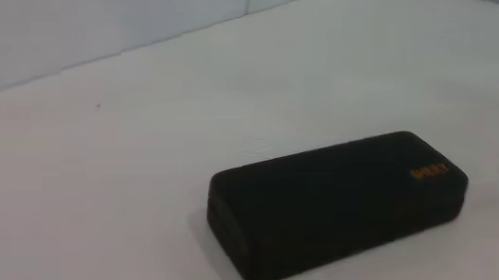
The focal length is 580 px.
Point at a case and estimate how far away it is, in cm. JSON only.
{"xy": [336, 203], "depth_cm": 33.9}
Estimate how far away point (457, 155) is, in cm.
46.3
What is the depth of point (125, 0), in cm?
53.8
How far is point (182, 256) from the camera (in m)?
0.326
